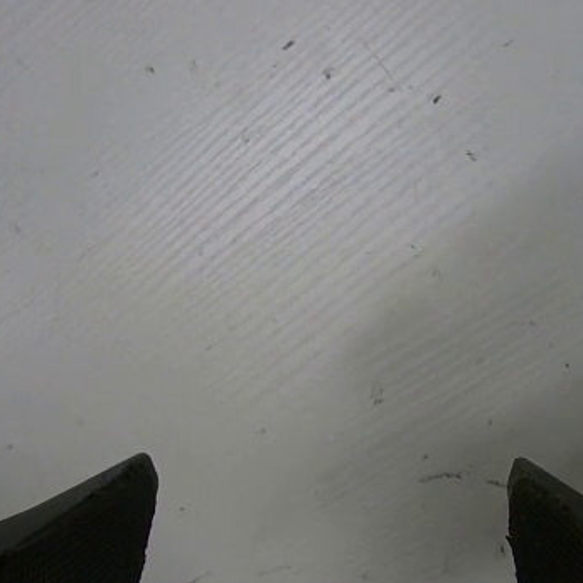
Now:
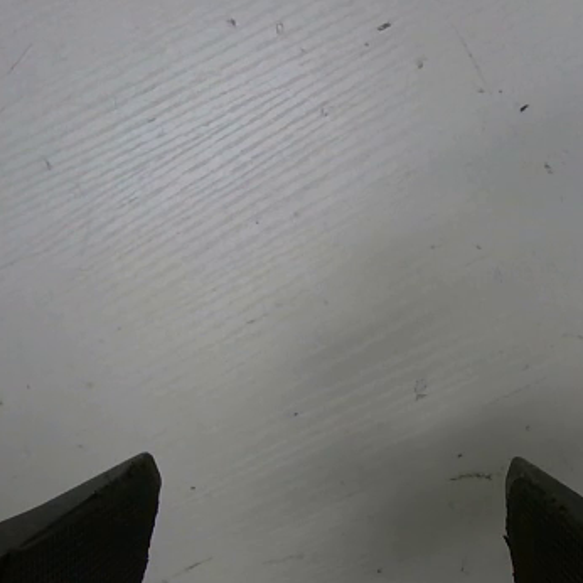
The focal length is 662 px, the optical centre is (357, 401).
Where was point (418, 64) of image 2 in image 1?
[327, 75]
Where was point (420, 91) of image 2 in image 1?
[332, 102]
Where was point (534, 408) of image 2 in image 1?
[495, 402]
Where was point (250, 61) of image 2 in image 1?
[172, 103]
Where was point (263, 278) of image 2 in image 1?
[214, 305]
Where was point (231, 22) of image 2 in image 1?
[150, 70]
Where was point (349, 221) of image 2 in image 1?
[284, 239]
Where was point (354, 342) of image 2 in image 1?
[307, 356]
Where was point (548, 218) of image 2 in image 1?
[479, 206]
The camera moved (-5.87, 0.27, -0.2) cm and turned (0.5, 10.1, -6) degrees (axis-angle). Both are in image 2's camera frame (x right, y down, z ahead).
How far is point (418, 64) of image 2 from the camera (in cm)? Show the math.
In image 1: (327, 75)
Lens distortion: small
With the camera's turn undone = (327, 75) rotated by (-0.5, -10.1, 6) degrees = (243, 68)
Parallax in x = 243 - 418 = -175 px
Pixels from centre = 243 - 357 = -114 px
Depth = (focal length * move right - pixels from centre * move ahead) / parallax = (662 * (-5.87) - (-114) * (-0.2)) / (-175) = (-3885.94 - 22.8) / (-175) = -3908.74 / (-175) = 22.3 cm
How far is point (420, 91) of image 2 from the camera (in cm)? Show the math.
In image 1: (332, 102)
Lens distortion: small
With the camera's turn undone = (332, 102) rotated by (-0.5, -10.1, 6) degrees = (246, 96)
Parallax in x = 246 - 420 = -174 px
Pixels from centre = 246 - 357 = -111 px
Depth = (focal length * move right - pixels from centre * move ahead) / parallax = (662 * (-5.87) - (-111) * (-0.2)) / (-174) = (-3885.94 - 22.2) / (-174) = -3908.14 / (-174) = 22.5 cm
